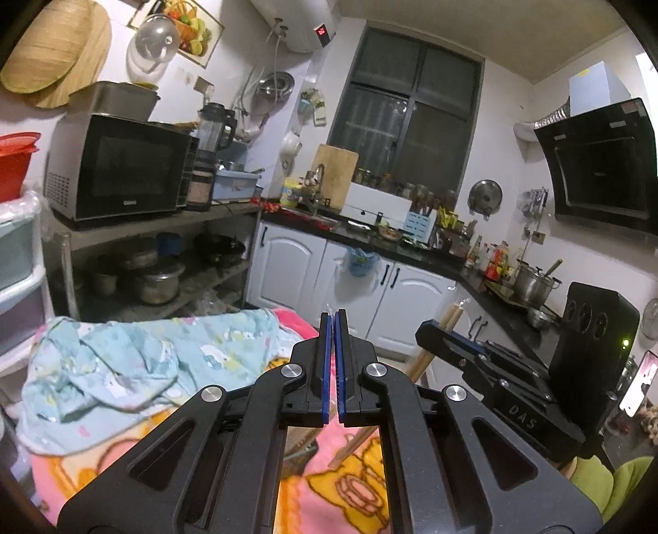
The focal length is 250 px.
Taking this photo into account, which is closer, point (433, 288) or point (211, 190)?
point (211, 190)

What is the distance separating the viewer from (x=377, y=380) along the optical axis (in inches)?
2.81

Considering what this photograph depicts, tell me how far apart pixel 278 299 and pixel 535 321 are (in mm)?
1432

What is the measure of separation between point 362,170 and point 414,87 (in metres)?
0.934

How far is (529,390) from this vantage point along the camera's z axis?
0.324 ft

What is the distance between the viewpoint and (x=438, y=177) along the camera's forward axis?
1.833m

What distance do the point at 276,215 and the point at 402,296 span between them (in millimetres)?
882

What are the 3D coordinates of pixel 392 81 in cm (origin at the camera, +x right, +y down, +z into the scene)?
(55.3, -156.1, 174.1)

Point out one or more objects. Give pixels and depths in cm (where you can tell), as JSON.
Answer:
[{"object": "pink cartoon blanket", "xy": [362, 485]}, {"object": "light blue cloth", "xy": [136, 366], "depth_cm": 33.8}]

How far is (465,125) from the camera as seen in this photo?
169.2cm

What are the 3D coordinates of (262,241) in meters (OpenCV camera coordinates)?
(-0.403, -0.122, 1.504)

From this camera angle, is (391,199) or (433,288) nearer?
(433,288)

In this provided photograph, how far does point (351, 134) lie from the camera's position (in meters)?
1.949

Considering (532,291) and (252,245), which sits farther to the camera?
(252,245)

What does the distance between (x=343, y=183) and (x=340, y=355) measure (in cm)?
188.3

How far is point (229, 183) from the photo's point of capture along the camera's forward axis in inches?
43.81

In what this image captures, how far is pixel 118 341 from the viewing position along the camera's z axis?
36.5 centimetres

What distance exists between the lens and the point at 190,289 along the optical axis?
99.2 centimetres
